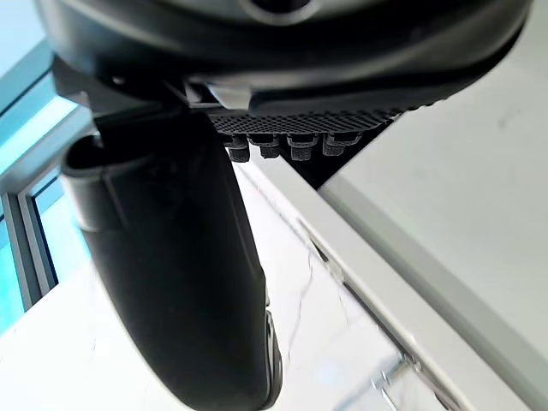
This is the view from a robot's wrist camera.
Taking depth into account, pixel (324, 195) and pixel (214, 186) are 0.319 meters apart.
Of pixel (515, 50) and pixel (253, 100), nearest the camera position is pixel (253, 100).
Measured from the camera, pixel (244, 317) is 0.066 meters away.
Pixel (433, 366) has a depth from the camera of 0.260 meters.
